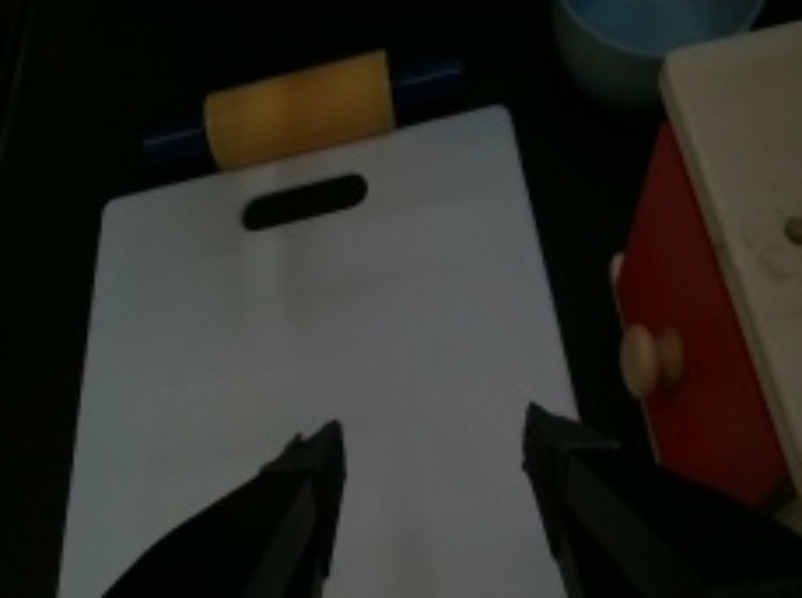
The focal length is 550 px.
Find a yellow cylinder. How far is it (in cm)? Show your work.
Location: (348, 99)
Edge pixels: (207, 135), (391, 89)
Size in the image = √((391 - 207)² + (135 - 89)²) = 190 px
True size ≈ 11.1 cm
Depth = focal length · true size / size in the image = 550 · 11.1 / 190 = 32.1 cm
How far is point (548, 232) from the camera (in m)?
0.308
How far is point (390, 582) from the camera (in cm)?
25.2
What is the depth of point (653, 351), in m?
0.212
